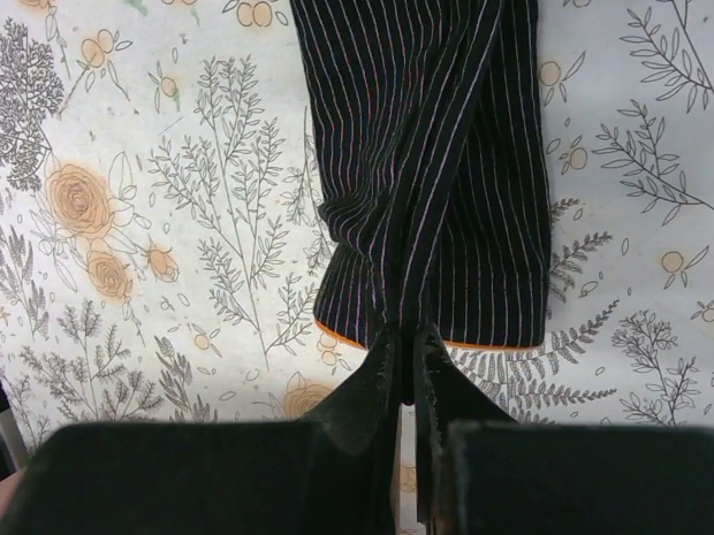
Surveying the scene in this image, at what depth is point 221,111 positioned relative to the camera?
0.769ft

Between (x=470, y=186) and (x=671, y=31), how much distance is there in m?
0.088

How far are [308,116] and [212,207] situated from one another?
6.9 centimetres

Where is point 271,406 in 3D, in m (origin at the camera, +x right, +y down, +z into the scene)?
(-0.047, 0.078, 0.283)

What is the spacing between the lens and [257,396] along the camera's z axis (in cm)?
28.5

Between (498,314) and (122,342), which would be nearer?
(498,314)

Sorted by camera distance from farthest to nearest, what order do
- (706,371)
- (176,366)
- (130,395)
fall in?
(130,395), (176,366), (706,371)

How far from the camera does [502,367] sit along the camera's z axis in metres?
0.226

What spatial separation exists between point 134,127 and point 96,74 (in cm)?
2.9

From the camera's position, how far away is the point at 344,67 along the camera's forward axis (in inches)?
8.12

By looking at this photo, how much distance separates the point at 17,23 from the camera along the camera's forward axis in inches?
10.18

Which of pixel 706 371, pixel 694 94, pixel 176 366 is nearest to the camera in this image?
pixel 694 94

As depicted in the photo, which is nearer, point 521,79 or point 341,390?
point 341,390

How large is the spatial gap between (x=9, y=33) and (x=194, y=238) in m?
0.131

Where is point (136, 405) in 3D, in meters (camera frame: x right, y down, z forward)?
(-0.135, 0.085, 0.322)

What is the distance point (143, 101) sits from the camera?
248 millimetres

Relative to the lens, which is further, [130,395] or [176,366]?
[130,395]

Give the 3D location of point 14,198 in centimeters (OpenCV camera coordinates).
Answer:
(-19.0, -3.8, 29.9)

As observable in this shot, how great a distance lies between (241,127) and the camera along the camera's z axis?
234 mm

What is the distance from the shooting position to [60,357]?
33.1 centimetres

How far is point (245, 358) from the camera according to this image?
0.278 m

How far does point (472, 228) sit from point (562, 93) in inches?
2.39

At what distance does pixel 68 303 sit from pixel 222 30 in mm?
189
